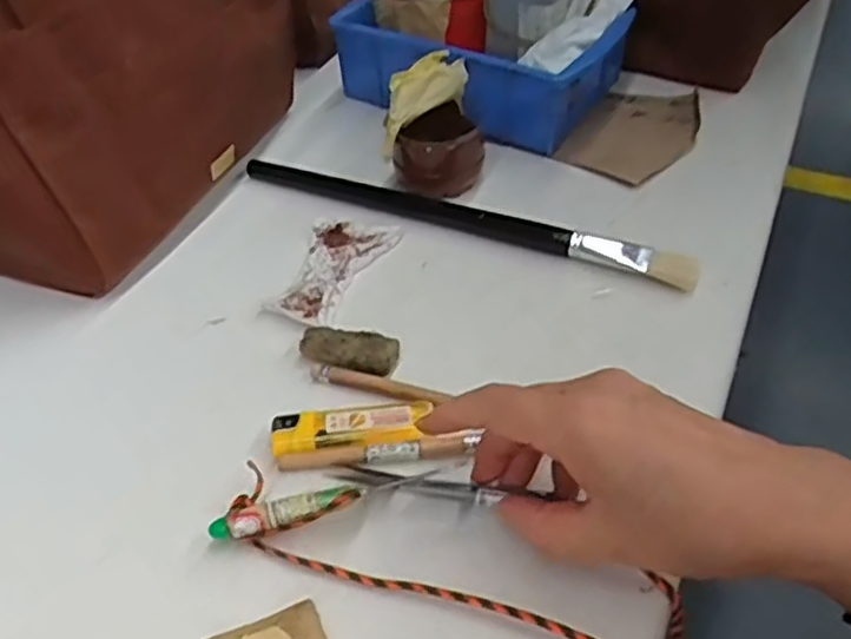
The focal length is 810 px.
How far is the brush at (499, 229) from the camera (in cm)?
51.4
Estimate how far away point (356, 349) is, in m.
0.429
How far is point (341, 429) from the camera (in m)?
0.389
